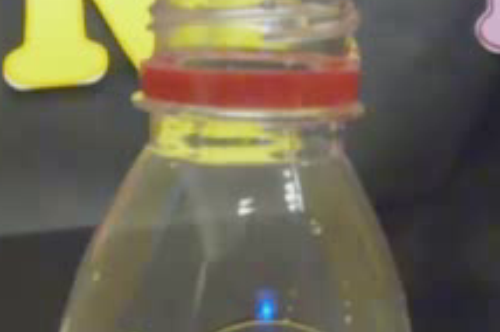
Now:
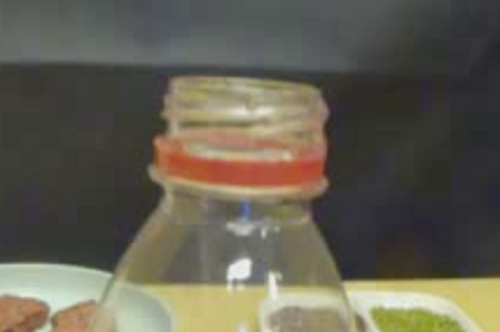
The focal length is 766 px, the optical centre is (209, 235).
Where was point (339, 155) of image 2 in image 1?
hidden
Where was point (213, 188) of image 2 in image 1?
moved
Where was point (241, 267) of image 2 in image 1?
moved
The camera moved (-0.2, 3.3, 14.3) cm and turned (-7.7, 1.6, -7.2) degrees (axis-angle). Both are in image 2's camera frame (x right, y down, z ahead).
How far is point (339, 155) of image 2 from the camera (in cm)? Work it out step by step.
Same point in image 1: hidden, so can't triangulate
Depth ≈ 73.0 cm
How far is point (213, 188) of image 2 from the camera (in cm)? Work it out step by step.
Same point in image 1: it moved, so can't triangulate
Depth ≈ 13.1 cm
